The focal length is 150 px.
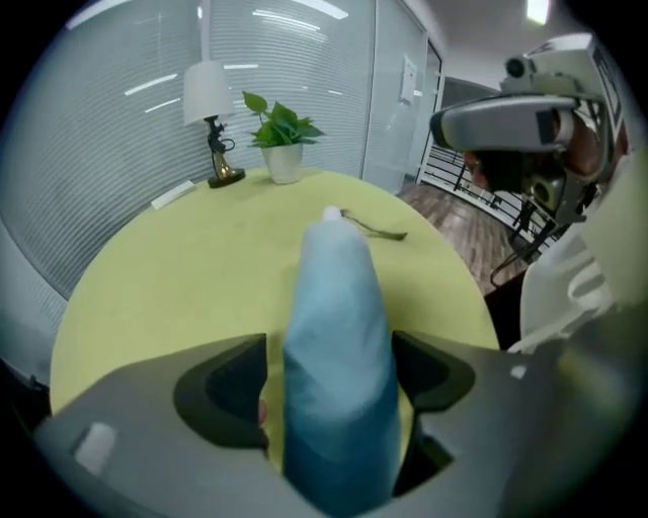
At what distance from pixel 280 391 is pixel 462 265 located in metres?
0.27

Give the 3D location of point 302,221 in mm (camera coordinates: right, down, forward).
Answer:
(-40, -62, 248)

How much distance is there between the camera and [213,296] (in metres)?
0.15

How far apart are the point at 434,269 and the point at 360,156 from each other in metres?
1.32

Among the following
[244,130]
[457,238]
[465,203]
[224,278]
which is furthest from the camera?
[465,203]

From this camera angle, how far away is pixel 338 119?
31.86 inches

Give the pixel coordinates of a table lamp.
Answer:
(208, 100)

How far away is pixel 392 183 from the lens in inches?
69.25

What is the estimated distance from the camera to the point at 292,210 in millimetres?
273

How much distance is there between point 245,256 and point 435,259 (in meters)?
0.27

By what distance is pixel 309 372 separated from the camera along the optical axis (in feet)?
0.21

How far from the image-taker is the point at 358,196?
31.9 centimetres

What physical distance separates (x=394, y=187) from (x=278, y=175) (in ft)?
6.48

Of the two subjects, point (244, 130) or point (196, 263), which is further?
point (244, 130)

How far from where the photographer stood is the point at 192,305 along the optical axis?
0.14 meters

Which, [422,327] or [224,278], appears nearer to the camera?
[422,327]

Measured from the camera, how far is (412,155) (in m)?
1.96

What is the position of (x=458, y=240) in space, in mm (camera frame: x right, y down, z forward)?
(1482, -205, 1403)
